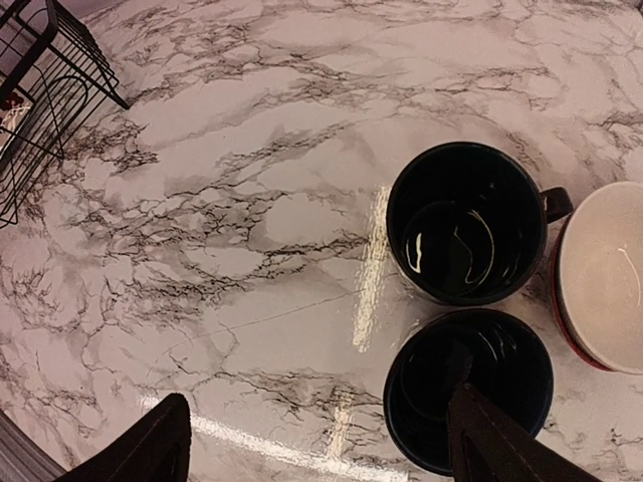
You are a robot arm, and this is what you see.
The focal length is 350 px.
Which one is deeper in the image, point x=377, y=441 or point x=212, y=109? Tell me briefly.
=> Probably point x=212, y=109.
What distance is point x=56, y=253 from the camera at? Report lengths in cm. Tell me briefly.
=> Approximately 34.1 cm.
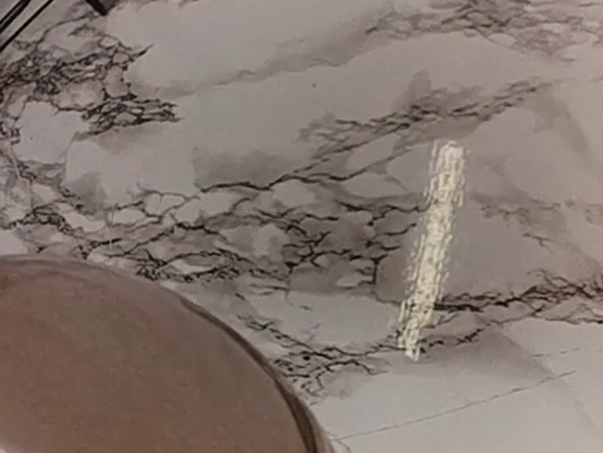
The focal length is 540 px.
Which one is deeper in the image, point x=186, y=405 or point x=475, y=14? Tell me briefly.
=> Probably point x=475, y=14.
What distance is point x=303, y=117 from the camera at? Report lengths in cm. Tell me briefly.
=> Approximately 27.4 cm.
